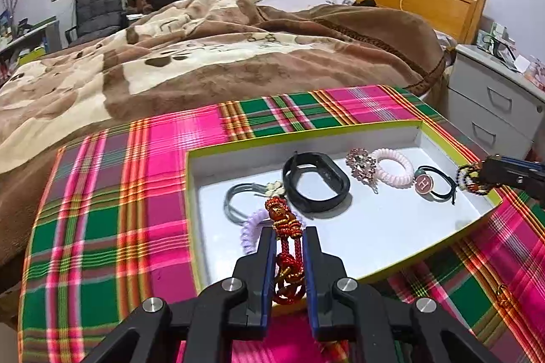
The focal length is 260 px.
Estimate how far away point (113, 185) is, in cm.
22.2
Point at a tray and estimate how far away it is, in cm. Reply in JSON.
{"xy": [451, 236], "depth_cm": 16.9}
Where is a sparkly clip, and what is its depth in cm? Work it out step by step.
Pixel: (362, 164)
Opposite edges: (348, 152), (377, 181)
Apparent size = sqrt((377 - 348)**2 + (181 - 152)**2) = 41 px
Physical size ~ 4.4 cm
Depth = focal length * physical size / apparent size = 260 * 4.4 / 41 = 27.9 cm
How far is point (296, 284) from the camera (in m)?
0.111
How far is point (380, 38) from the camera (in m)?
0.802
